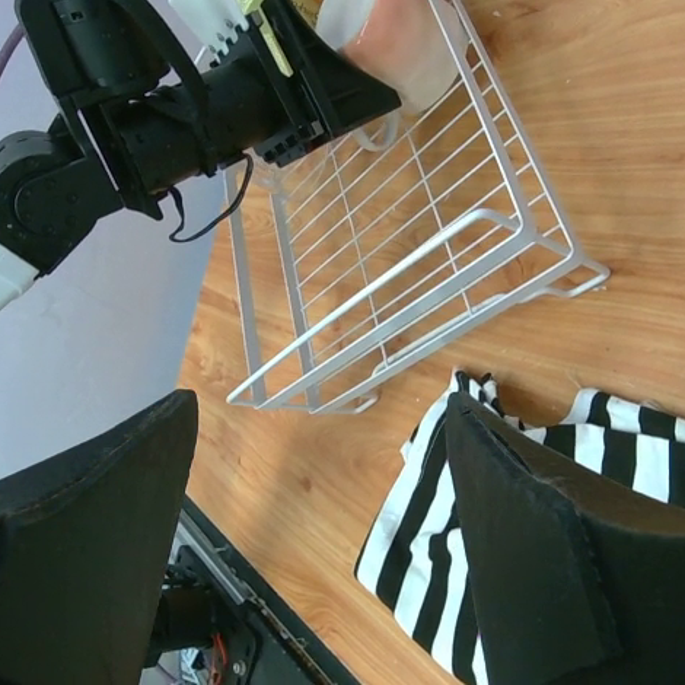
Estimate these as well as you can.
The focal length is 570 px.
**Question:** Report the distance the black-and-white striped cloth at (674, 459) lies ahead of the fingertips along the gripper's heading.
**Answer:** 6.4 cm

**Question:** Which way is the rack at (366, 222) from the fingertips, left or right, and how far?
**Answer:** Right: 2.8 cm

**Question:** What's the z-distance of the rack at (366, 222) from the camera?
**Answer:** 56.4 cm

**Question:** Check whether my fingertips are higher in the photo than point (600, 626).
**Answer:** Yes

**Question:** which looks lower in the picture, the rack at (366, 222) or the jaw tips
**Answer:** The jaw tips

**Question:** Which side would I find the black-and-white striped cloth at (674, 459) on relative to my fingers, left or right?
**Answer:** Right

